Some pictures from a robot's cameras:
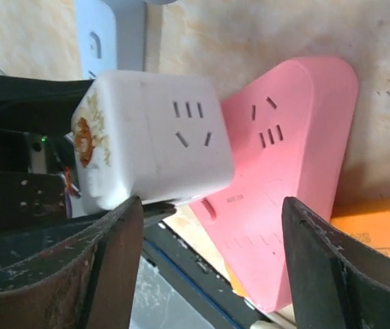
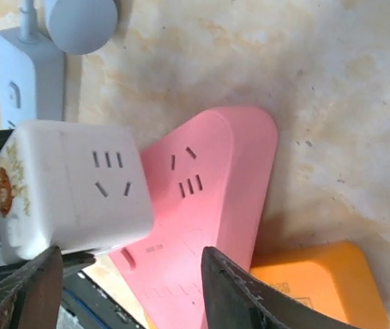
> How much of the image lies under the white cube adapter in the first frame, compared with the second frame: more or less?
More.
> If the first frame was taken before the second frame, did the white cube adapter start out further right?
Yes.
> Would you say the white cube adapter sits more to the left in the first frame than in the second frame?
No.
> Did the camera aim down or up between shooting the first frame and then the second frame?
Up.
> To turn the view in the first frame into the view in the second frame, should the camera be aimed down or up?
Up.
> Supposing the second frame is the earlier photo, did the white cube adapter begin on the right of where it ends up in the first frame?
No.
